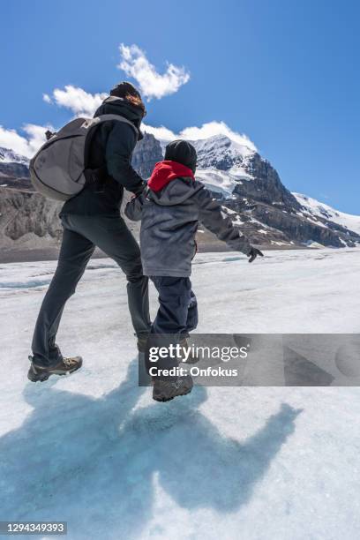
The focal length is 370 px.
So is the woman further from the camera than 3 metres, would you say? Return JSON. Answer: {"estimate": false}
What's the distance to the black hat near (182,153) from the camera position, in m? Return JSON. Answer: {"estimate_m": 1.85}
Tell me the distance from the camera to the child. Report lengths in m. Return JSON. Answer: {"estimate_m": 1.76}
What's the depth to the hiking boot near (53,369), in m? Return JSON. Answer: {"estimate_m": 1.85}
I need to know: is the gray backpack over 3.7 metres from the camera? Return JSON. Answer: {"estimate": false}
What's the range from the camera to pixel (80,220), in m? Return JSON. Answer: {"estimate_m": 1.82}
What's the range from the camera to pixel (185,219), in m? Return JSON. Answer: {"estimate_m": 1.77}
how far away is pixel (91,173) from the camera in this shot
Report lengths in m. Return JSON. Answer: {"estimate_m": 1.80}
